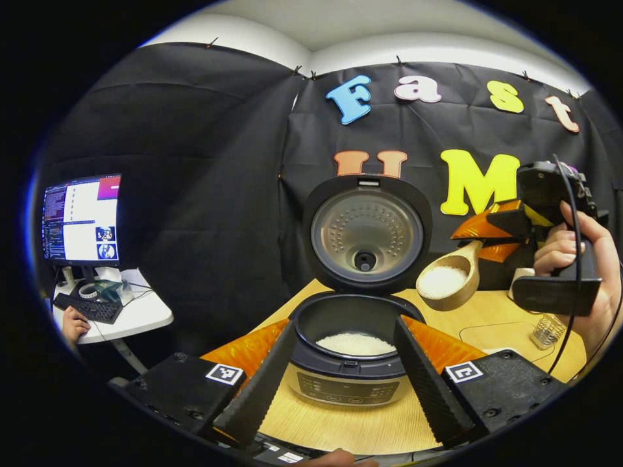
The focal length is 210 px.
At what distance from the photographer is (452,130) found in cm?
59.2

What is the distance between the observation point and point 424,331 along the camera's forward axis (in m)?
0.102

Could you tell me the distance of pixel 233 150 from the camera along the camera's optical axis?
0.807 metres

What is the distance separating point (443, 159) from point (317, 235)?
25.79 inches

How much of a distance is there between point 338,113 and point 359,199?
85.0 cm

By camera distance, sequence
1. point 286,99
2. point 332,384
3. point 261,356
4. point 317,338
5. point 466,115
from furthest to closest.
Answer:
1. point 286,99
2. point 466,115
3. point 317,338
4. point 332,384
5. point 261,356

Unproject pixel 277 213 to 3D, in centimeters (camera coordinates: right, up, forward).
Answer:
(-17.1, 11.4, 100.8)

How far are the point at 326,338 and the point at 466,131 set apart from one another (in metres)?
0.940

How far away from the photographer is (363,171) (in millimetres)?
835

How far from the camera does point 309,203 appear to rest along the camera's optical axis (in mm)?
338

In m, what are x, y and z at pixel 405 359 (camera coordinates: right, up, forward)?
(0.055, -0.090, 0.096)

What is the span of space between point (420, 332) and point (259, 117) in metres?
1.091

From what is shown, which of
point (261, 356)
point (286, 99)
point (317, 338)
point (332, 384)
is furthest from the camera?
point (286, 99)

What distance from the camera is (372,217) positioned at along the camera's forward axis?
330 millimetres

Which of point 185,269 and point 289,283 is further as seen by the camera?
point 289,283

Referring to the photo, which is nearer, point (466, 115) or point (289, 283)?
point (466, 115)

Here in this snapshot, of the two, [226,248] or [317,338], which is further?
[226,248]

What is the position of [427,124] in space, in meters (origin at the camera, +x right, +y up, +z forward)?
(0.464, 0.532, 0.650)

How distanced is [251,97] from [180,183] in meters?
0.575

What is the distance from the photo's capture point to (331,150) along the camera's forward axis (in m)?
0.900

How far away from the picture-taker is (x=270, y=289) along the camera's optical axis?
1.002 m

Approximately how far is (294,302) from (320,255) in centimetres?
37.1

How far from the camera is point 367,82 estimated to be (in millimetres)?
765
